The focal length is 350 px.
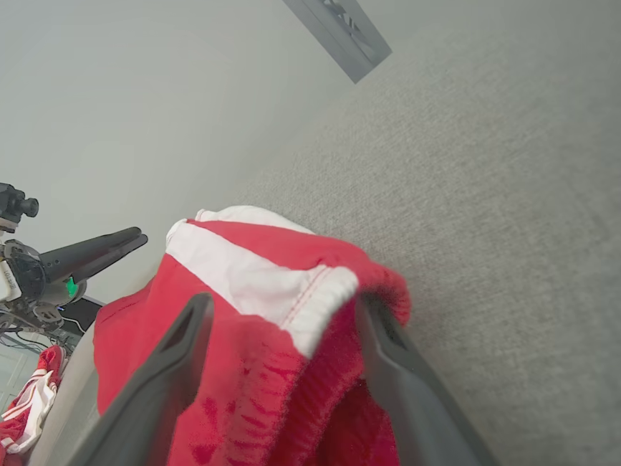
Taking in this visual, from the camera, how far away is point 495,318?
0.325 feet

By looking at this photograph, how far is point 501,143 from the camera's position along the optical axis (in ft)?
0.438

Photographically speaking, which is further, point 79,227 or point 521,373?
point 79,227

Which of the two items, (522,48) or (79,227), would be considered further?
(79,227)

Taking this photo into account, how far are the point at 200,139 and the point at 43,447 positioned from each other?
0.507 metres

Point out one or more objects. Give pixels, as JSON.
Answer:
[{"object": "garment", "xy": [251, 257]}]

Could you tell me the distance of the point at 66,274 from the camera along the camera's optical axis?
296 millimetres

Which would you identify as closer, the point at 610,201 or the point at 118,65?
the point at 610,201

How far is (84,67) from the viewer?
1.774 ft

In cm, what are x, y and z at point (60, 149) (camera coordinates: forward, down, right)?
(64.1, -15.9, -47.2)

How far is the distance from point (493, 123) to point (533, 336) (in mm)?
86

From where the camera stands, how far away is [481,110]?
0.497 feet

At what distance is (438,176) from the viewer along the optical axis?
0.146 m

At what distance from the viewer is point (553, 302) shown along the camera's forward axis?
9.2 cm

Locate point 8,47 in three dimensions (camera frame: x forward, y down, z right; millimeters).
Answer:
(517, -286, -461)

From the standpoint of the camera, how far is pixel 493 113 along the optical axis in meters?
0.146

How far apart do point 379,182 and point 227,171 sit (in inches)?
21.36

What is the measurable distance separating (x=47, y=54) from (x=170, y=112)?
0.195 meters
